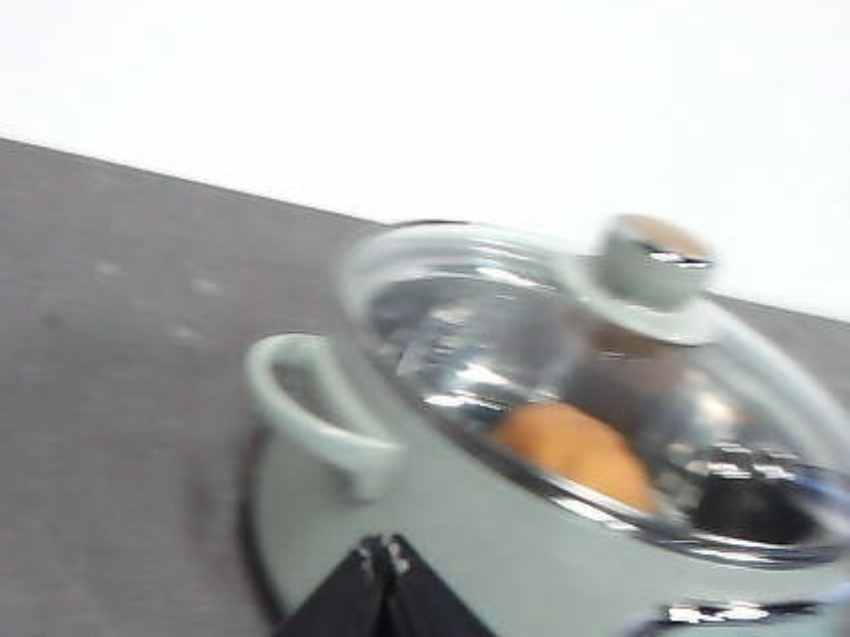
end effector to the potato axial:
0.219 metres
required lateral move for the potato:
Right
